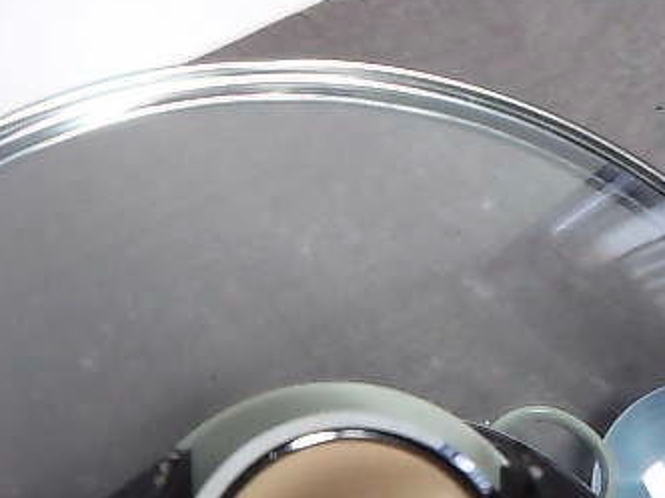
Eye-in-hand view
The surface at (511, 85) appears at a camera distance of 0.82 m.
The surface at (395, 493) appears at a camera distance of 0.11 m.
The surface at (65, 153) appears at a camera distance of 0.20 m.
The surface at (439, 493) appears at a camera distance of 0.11 m.
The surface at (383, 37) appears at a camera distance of 0.86 m.
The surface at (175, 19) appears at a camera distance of 0.79 m.
